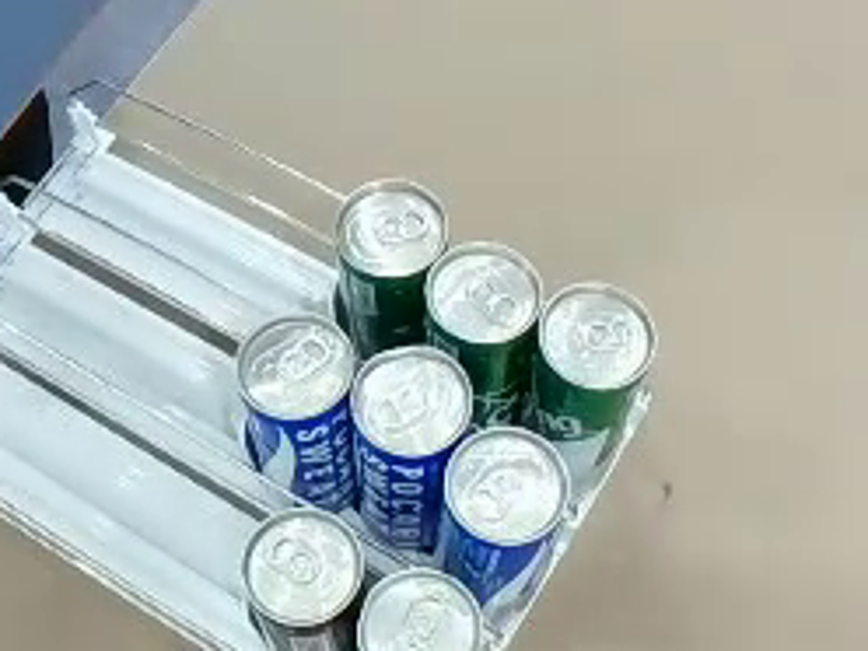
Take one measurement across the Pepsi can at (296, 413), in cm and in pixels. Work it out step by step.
Physical span ≈ 4.4 cm
Edge pixels: (247, 415), (348, 411)
Span in the image = sqrt((348 - 247)^2 + (415 - 411)^2) = 101 px
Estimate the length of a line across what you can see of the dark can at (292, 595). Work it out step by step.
Physical span ≈ 4.6 cm
Edge pixels: (246, 595), (358, 595)
Span in the image = 358 - 246 = 112 px
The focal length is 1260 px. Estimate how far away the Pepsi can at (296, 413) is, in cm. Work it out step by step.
Depth = focal length * physical span / span in the image = 1260 * 4.4 / 101 = 54.9 cm
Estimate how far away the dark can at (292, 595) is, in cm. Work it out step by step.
Depth = focal length * physical span / span in the image = 1260 * 4.6 / 112 = 51.8 cm
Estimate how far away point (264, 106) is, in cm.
75.3
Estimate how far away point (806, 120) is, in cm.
72.3
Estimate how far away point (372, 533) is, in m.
0.640
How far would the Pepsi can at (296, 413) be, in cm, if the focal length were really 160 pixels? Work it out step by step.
Depth = focal length * physical span / span in the image = 160 * 4.4 / 101 = 7.0 cm
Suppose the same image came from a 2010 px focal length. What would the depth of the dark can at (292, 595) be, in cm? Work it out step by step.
Depth = focal length * physical span / span in the image = 2010 * 4.6 / 112 = 82.6 cm
